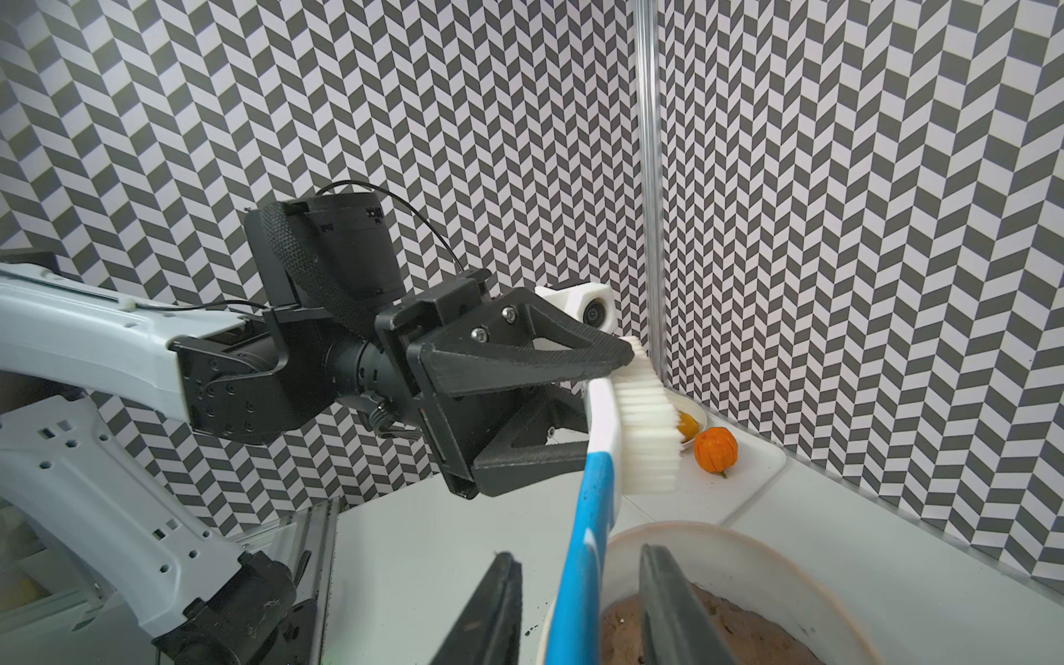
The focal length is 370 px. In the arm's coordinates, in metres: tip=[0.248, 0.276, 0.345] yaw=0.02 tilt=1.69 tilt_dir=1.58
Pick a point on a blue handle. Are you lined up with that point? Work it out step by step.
Blue handle: at (588, 553)
Going straight down, the gripper lands at: (576, 560)
Offset right in the picture ≈ 0.003 m
Offset up in the picture ≈ -0.008 m
Picture right, in the arm's axes = (cos(yaw), sin(yaw)) = (cos(0.02), sin(0.02)) = (1.000, 0.020)
Picture up, in the arm's axes = (-sin(yaw), cos(yaw)) = (-0.020, 1.000)
Move = offset right × picture right + offset up × picture up = 0.003 × (1.000, 0.020) + (-0.008) × (-0.020, 1.000) = (0.003, -0.008) m
Target = tip + move = (0.248, 0.276) + (0.003, -0.008) = (0.251, 0.268) m
Length of the move = √(0.003² + (-0.008)²) = 0.009 m
Lined up (within 0.02 m)? 0.009 < 0.02, so yes
